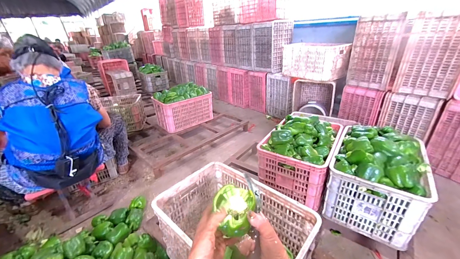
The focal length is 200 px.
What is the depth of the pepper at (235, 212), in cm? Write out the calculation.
Opposite edges: (231, 184), (231, 238)
Actual span ≈ 11.3 cm
Span in pixels = 238 - 184 = 54 px
Depth = focal length * actual span / span in pixels = 200 * 11.3 / 54 = 41.9 cm
